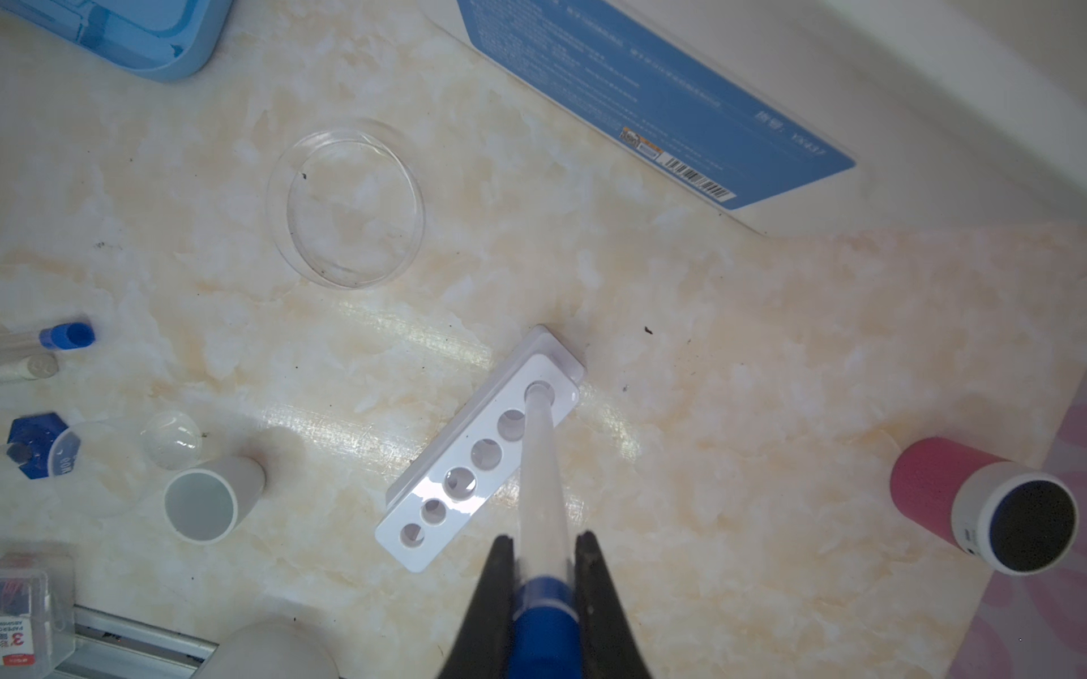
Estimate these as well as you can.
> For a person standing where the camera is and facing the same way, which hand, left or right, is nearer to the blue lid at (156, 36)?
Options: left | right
left
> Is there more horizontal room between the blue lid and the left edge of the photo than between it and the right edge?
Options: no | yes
no
